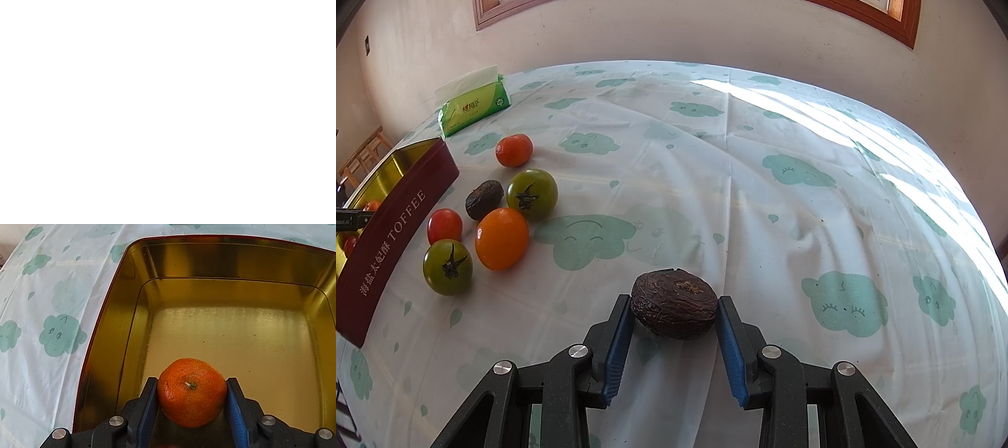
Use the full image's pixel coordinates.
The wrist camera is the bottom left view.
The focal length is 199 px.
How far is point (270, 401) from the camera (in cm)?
12.5
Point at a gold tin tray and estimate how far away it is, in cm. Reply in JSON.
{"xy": [257, 265], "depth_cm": 14.9}
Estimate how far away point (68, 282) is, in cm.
19.1
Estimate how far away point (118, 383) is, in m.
0.134
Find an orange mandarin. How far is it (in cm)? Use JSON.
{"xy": [192, 392], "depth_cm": 9.8}
